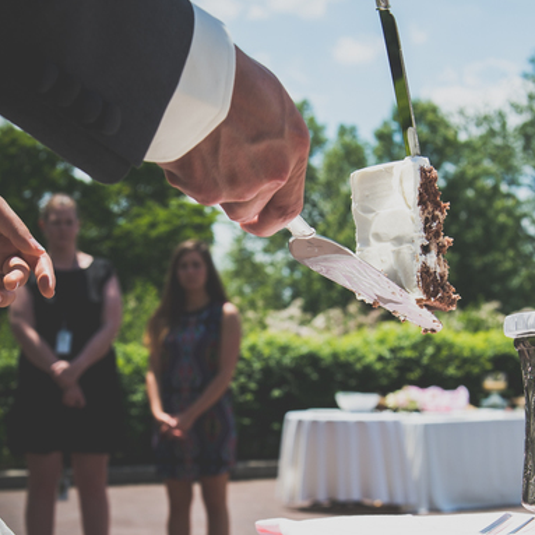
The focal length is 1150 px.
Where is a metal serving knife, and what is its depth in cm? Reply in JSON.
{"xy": [391, 38], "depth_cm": 92.9}
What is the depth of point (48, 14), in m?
0.634
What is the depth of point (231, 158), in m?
0.787
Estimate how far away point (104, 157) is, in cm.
69.5
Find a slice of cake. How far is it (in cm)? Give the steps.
Location: (404, 228)
Edge pixels: (382, 164), (435, 309)
Apparent size = sqrt((435 - 382)^2 + (309 - 164)^2) = 154 px
True size ≈ 12.3 cm
Depth = focal length * true size / apparent size = 1150 * 12.3 / 154 = 91.9 cm
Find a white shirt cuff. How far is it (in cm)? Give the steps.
Location: (197, 91)
Edge pixels: (171, 161), (222, 25)
Apparent size = sqrt((222 - 171)^2 + (161 - 25)^2) = 145 px
True size ≈ 9.3 cm
Depth = focal length * true size / apparent size = 1150 * 9.3 / 145 = 73.8 cm
